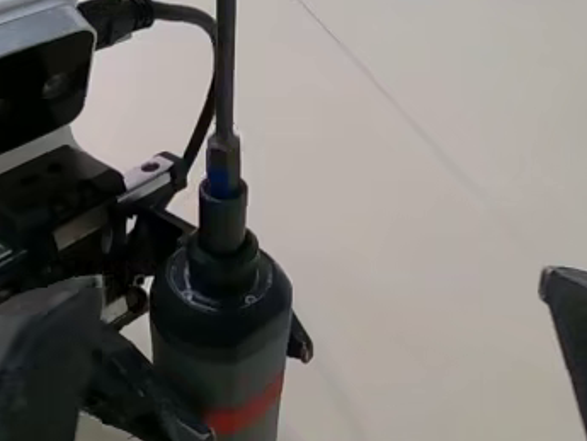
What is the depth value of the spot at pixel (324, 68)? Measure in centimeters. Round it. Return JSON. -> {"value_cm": 57}
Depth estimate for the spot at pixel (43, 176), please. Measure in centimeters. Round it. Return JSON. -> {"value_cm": 20}
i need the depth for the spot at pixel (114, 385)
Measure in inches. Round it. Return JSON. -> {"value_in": 6}
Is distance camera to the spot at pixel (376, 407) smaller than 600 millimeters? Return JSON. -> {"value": true}
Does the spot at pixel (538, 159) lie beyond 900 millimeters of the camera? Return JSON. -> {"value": false}
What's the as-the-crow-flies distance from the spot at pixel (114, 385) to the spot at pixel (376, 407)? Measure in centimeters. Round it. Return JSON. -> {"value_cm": 16}
